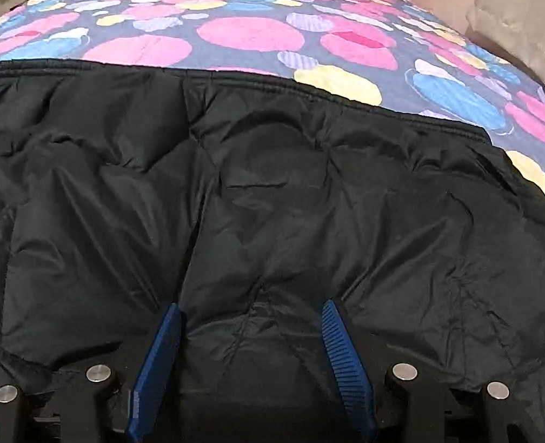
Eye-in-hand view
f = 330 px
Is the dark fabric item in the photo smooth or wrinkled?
Wrinkled
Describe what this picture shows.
A black, shiny quilted fabric item lies spread out on a colourful spotted cloth, with a gripper's blue-tipped fingers at the bottom edge.
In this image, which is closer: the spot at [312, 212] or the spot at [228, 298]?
The spot at [228, 298]
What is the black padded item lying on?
It is lying on a cloth patterned with colourful spots.
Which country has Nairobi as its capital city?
Kenya
